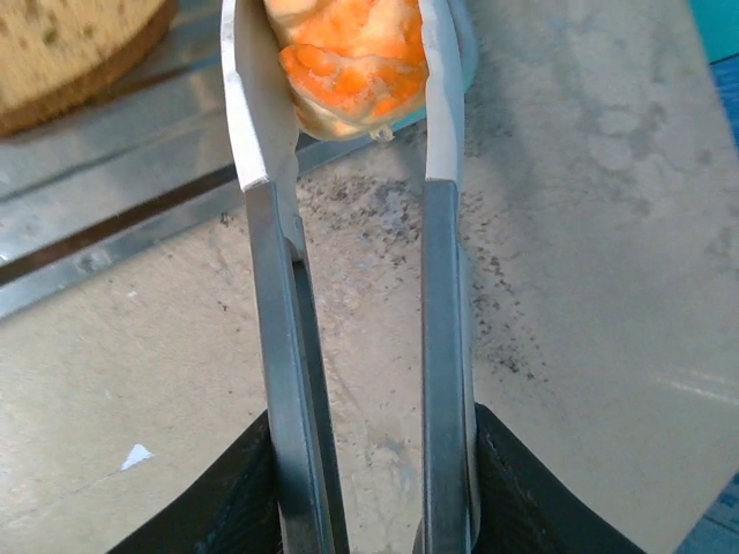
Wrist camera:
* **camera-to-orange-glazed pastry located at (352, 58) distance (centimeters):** 11.4
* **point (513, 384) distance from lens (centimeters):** 29.3
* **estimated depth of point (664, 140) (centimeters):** 33.4
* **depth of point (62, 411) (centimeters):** 19.9
